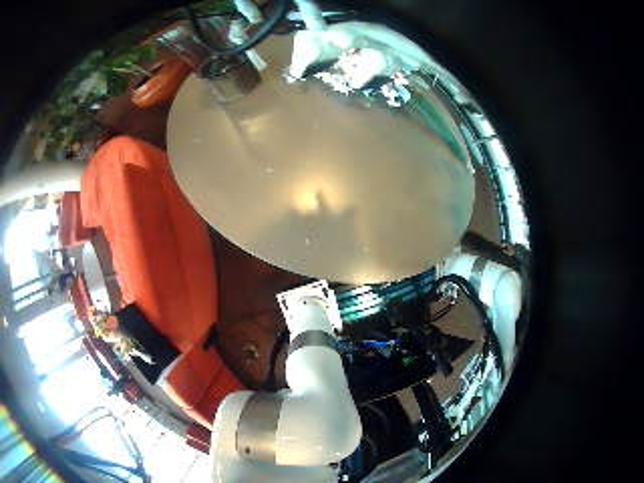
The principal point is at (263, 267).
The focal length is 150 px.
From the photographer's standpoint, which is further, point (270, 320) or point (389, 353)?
point (270, 320)

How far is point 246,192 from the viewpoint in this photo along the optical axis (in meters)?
0.27

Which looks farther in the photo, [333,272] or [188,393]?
[188,393]

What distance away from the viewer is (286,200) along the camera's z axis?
0.841 feet

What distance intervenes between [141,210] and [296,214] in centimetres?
72.6

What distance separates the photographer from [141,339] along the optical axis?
0.53 metres

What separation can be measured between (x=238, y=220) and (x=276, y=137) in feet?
0.59

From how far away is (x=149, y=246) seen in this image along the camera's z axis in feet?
1.96

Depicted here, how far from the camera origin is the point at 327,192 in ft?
0.78

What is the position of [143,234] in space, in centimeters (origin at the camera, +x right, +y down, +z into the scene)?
(-54.6, -15.5, 57.3)

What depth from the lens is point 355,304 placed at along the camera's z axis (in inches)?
13.36

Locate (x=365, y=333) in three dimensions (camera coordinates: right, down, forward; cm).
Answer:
(28.6, 18.2, 34.7)

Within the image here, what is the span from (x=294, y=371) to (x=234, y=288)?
0.96m

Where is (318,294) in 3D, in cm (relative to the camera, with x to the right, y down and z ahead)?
(13.5, 6.4, 34.2)

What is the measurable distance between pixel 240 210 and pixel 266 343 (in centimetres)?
114.9

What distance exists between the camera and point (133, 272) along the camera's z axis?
0.59m

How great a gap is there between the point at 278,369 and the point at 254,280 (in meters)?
0.73

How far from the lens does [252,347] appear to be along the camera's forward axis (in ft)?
3.96

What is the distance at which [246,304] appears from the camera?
3.663 ft

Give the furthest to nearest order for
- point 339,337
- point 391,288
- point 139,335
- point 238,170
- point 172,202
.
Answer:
point 172,202
point 139,335
point 339,337
point 391,288
point 238,170

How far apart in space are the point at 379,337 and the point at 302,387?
30.9cm

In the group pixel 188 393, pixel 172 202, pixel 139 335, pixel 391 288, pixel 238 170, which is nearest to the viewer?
pixel 238 170

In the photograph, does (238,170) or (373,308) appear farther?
(373,308)
